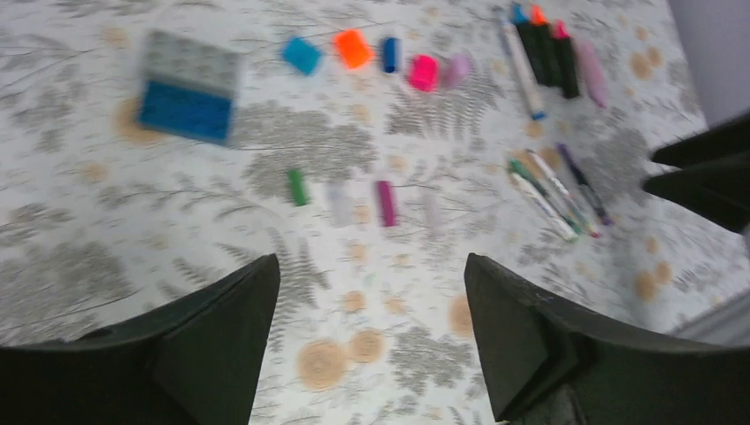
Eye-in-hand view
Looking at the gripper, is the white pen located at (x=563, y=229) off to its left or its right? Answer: It's right for the white pen located at (x=563, y=229).
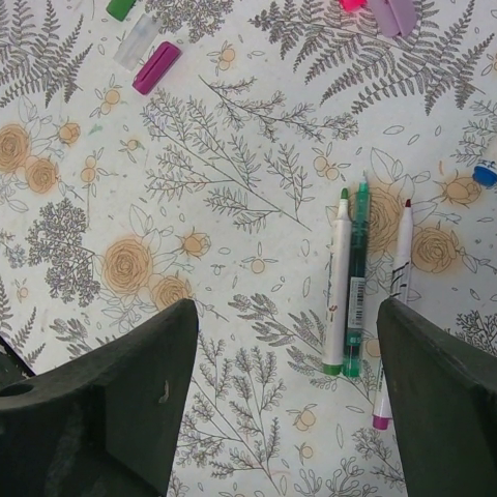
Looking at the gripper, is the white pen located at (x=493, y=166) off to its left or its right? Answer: It's right for the white pen located at (x=493, y=166).
